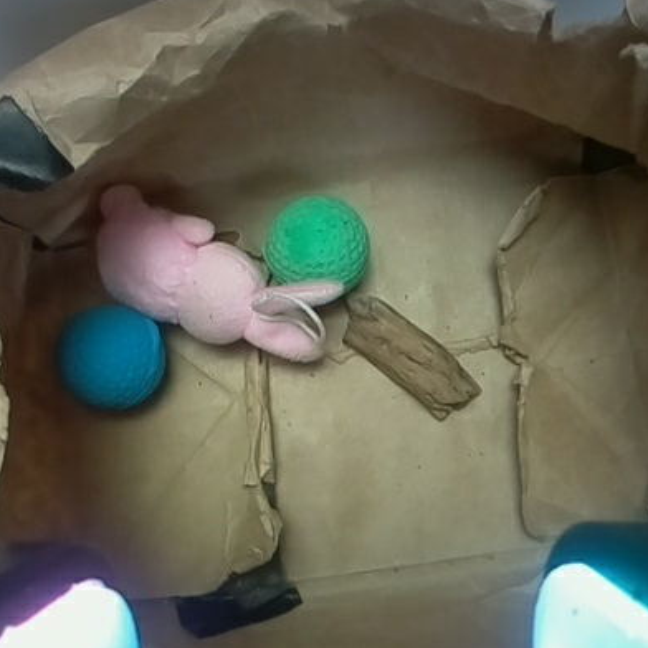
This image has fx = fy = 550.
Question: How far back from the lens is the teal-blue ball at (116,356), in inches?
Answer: 7.8

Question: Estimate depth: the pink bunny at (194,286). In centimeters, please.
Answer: 19.2

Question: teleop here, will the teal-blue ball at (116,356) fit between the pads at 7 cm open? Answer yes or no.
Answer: yes

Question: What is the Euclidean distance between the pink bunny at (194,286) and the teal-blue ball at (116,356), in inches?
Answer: 1.5

